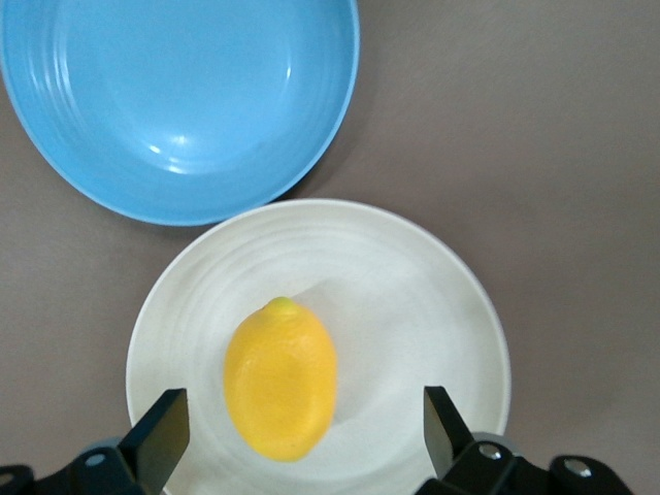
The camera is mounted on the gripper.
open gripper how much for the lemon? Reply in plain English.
The real width of the lemon is roughly 5.9 cm.
